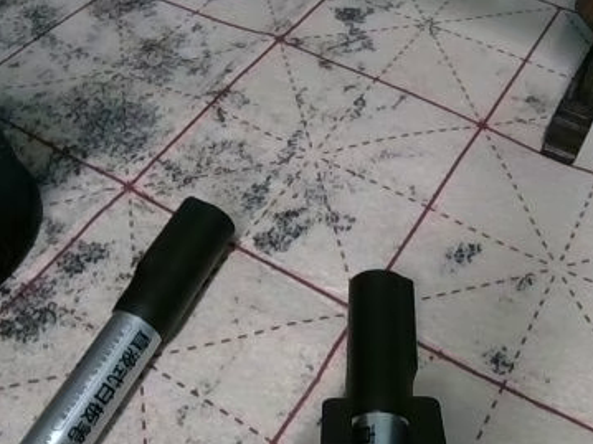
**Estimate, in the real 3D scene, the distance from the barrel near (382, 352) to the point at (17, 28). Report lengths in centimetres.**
25.0 centimetres

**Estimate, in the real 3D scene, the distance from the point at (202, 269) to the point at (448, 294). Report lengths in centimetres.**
8.2 centimetres

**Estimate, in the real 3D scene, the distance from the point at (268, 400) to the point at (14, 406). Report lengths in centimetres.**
7.5 centimetres

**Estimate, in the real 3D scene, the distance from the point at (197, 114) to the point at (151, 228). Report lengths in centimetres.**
5.9 centimetres

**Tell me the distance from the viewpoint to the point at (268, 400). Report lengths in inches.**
7.8 inches

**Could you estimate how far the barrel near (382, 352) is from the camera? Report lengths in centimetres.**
16.3 centimetres

